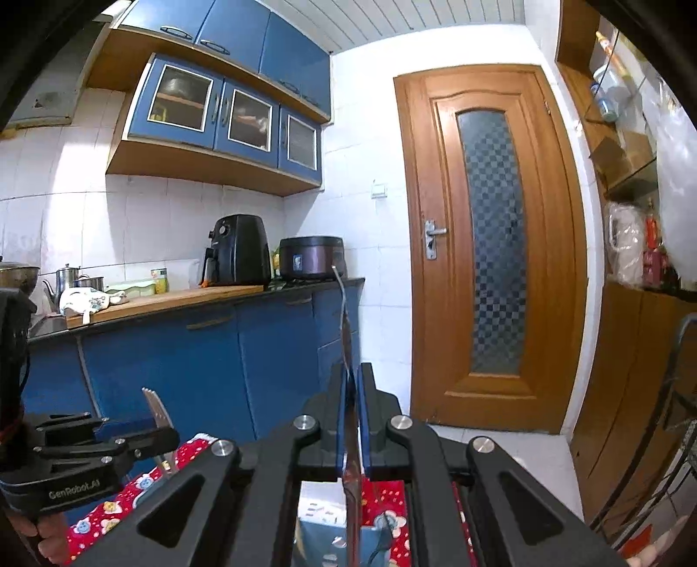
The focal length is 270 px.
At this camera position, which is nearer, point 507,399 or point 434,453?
point 434,453

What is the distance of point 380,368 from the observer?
1.422 meters

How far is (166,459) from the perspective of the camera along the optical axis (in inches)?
5.47

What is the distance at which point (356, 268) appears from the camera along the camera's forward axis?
1.408 m

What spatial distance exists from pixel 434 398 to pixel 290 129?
1.567 metres

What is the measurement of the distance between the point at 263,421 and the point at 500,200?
4.307ft

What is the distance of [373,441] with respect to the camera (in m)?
0.073

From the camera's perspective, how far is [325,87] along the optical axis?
1.219 meters

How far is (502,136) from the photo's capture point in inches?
36.28

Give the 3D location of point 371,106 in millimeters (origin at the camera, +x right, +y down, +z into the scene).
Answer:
(126, -1105, 1202)

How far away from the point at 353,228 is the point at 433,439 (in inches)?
54.27

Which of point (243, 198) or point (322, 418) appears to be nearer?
point (322, 418)

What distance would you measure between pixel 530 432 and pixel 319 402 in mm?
1488

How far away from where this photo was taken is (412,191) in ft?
3.854

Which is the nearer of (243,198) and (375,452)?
(375,452)

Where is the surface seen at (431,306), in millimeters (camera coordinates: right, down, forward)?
(385, 18, 1216)

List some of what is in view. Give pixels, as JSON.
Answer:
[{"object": "edge-on steel spoon", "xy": [346, 345]}]

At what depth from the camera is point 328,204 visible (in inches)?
56.24
